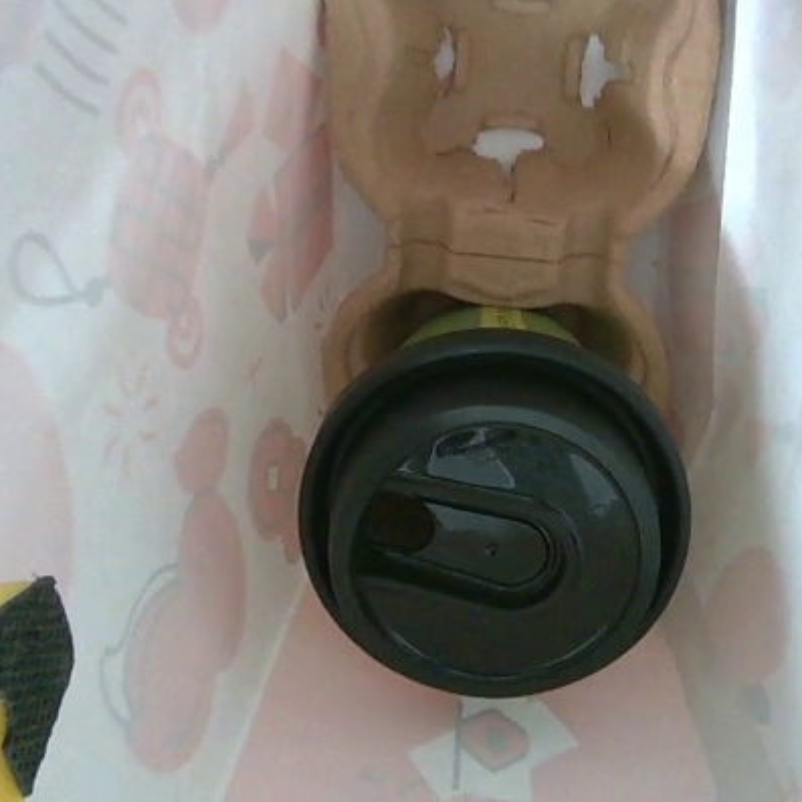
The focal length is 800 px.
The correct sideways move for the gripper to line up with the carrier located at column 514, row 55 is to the right.
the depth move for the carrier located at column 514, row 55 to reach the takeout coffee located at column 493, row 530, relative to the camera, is closer
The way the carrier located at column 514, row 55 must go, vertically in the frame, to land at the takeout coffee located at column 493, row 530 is down.
